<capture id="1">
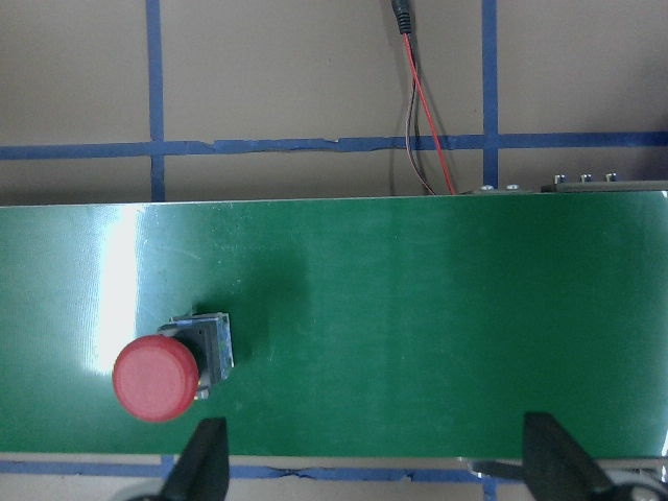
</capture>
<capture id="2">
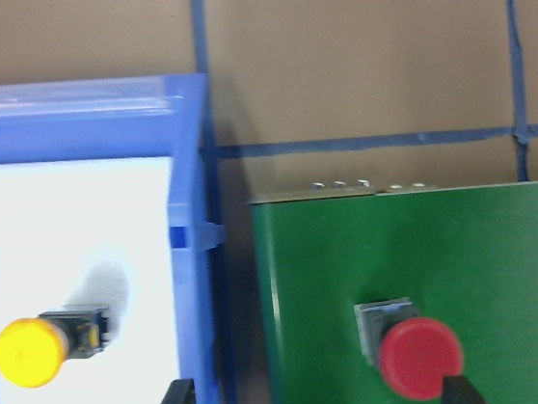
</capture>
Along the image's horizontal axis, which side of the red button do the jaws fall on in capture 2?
left

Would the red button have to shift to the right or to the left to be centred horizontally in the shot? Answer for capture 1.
right

